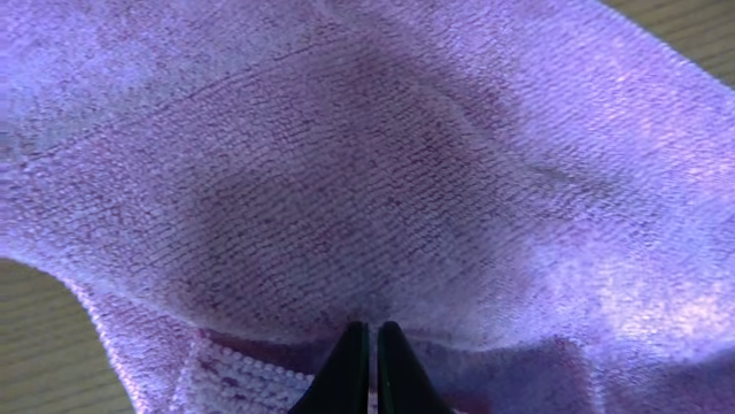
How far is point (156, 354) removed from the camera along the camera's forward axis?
0.109 m

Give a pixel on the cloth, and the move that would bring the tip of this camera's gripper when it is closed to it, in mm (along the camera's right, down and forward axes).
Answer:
[402, 173], offset (10, -43, 5)

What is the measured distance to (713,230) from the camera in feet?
0.372

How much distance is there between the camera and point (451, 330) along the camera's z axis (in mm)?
107

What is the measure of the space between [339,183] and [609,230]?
77mm

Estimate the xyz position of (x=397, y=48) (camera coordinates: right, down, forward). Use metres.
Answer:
(0.008, -0.047, 0.110)

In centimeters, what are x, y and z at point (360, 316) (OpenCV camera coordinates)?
(-0.3, 2.9, 10.0)

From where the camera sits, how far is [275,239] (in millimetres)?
96

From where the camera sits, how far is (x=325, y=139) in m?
0.099

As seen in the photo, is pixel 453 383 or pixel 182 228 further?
pixel 453 383

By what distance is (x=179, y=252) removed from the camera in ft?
0.309

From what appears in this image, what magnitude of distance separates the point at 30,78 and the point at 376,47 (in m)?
0.101

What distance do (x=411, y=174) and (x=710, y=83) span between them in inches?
3.80

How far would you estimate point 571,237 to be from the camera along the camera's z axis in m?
0.103

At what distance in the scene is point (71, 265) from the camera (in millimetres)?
92

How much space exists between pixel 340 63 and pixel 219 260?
63mm
